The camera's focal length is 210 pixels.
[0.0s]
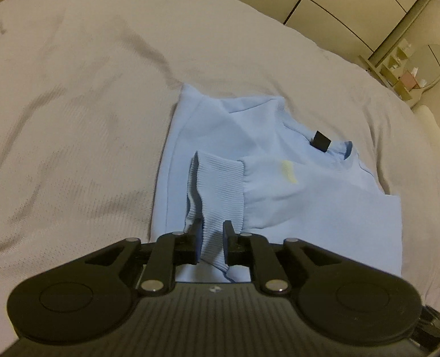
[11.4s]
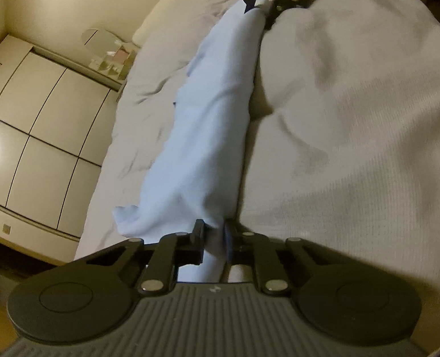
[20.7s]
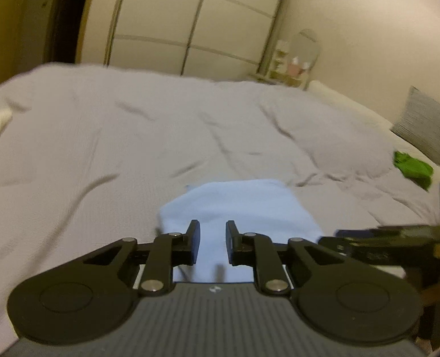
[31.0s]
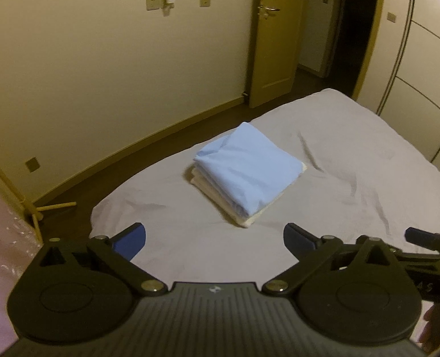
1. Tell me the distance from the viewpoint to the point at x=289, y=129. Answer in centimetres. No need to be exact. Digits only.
81
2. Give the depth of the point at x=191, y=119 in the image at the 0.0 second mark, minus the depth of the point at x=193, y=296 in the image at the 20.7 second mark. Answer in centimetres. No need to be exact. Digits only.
14
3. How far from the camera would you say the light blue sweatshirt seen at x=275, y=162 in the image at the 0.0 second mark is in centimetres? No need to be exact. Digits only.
21
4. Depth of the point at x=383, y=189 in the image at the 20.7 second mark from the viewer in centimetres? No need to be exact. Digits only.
57
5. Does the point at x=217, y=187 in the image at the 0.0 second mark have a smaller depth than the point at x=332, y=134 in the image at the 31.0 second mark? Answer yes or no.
Yes
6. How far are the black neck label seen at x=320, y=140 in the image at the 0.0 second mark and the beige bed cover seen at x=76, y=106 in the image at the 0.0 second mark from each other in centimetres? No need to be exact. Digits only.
32
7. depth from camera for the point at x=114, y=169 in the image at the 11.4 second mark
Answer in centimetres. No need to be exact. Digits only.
64
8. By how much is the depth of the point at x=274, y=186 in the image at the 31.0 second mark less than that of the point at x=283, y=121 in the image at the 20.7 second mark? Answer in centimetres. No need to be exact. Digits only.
18
